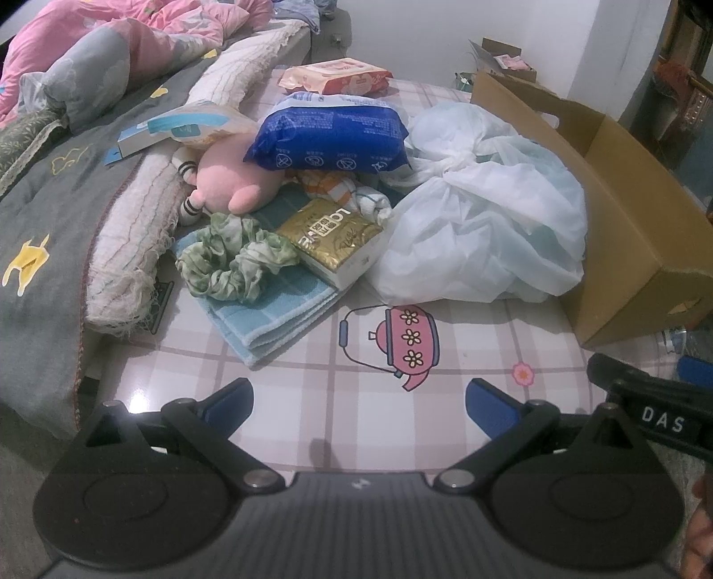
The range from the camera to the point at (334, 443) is 7.8 inches.
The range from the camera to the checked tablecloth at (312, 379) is 8.8 inches.
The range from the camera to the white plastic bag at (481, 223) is 8.7 inches.
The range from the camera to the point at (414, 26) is 55.4 inches.
